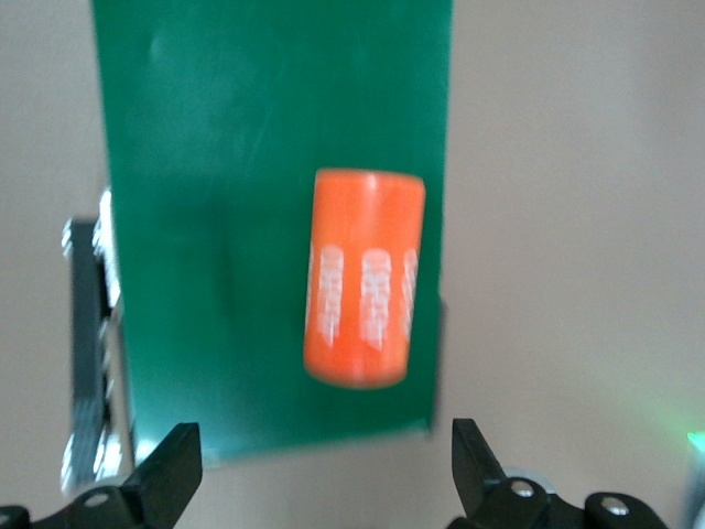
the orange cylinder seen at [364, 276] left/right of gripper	right
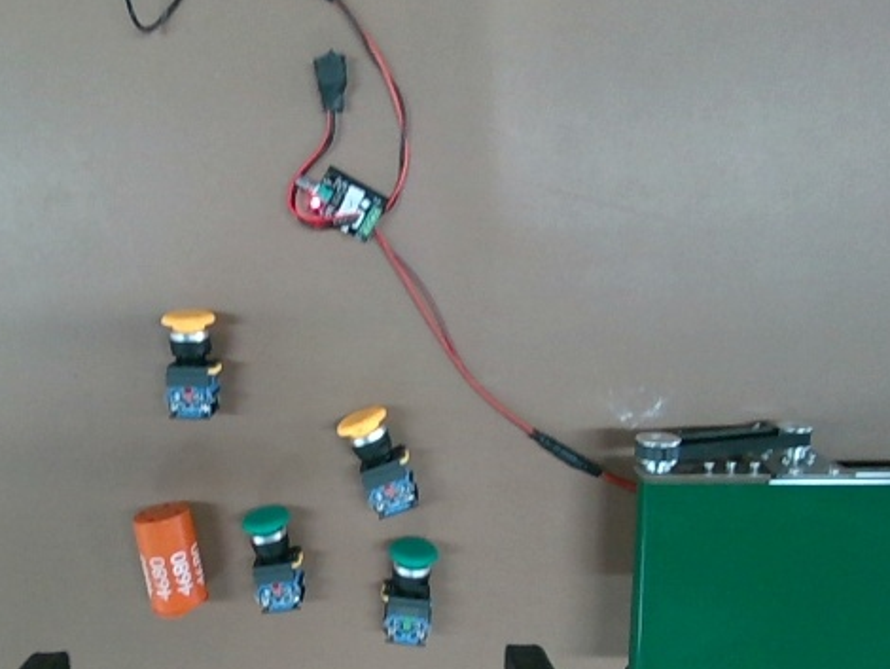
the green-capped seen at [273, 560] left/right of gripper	left
